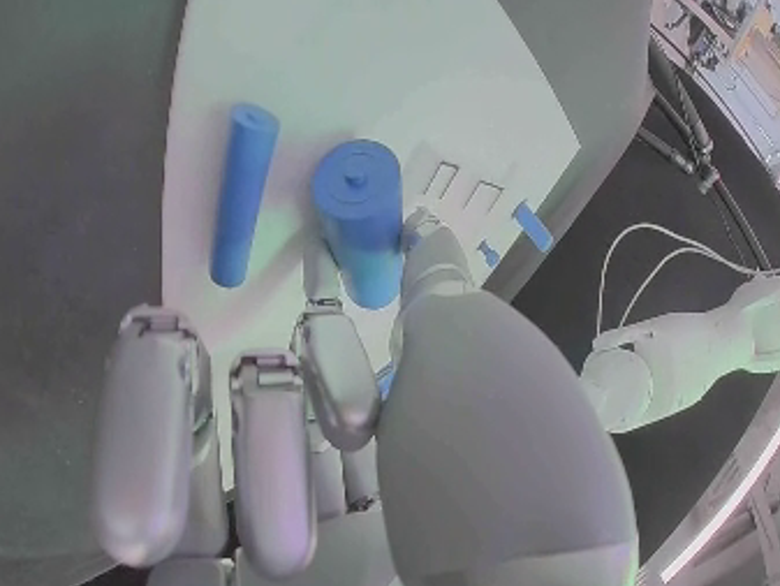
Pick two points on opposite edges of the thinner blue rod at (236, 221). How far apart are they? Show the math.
Physical size ≈ 4.9 cm
Edge pixels: (225, 285), (258, 107)
Size in the image = sqrt((258 - 225)^2 + (285 - 107)^2) = 181 px
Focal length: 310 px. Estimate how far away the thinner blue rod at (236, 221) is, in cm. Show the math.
Depth = focal length * physical size / size in the image = 310 * 4.9 / 181 = 8.4 cm
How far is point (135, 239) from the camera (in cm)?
8.2
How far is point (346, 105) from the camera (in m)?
0.102
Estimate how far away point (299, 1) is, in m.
0.067
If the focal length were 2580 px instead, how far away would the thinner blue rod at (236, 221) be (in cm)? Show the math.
Depth = focal length * physical size / size in the image = 2580 * 4.9 / 181 = 69.8 cm
